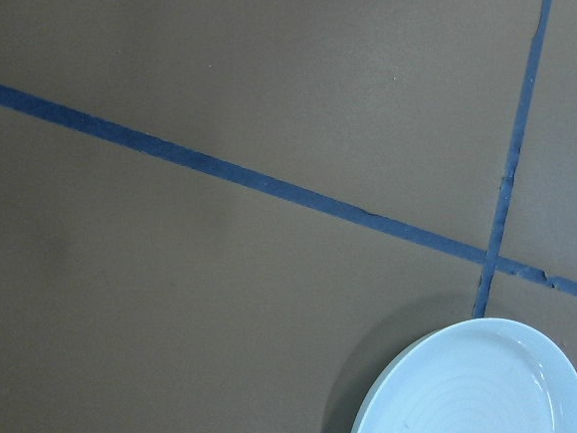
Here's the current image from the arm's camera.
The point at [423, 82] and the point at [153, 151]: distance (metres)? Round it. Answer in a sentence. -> The real-world distance between the point at [423, 82] and the point at [153, 151] is approximately 0.17 m.
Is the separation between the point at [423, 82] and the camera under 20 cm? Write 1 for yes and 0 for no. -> 0
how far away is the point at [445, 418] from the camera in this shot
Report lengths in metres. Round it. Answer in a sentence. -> The point at [445, 418] lies at roughly 0.29 m from the camera.
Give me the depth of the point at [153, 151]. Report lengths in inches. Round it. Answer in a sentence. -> From where the picture was taken, the point at [153, 151] is about 10 in away.
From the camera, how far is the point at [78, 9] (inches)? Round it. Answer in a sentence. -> The depth of the point at [78, 9] is 9 in.
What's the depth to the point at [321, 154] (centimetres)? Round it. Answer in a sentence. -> The camera is separated from the point at [321, 154] by 27 cm.
